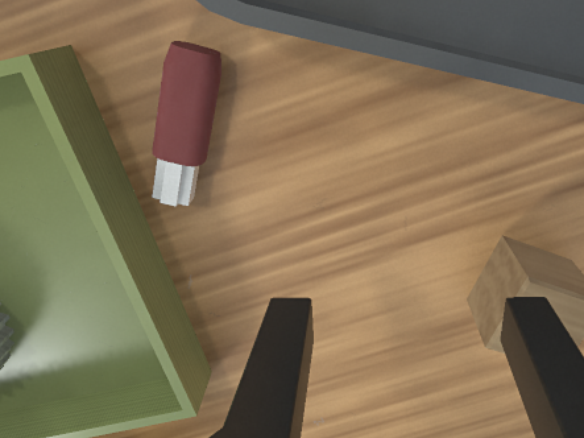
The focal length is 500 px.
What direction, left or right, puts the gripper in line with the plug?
left
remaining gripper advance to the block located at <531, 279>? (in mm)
37 millimeters
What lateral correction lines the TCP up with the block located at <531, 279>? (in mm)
right by 43 millimeters
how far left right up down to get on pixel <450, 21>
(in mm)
right by 16 millimeters, then up by 61 millimeters
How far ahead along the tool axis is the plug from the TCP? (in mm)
51 millimeters
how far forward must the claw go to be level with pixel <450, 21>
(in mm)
64 millimeters
